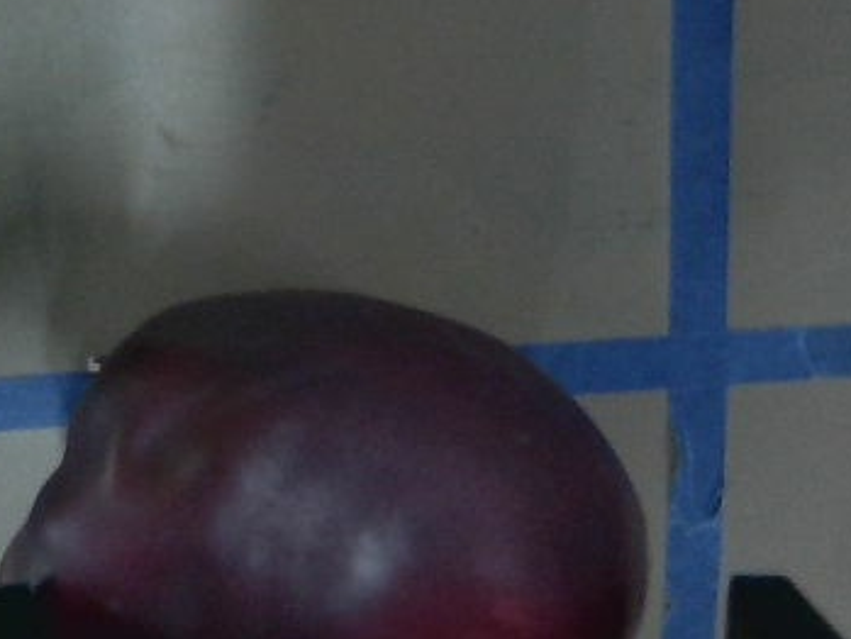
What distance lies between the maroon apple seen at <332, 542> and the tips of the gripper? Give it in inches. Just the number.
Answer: 1.2
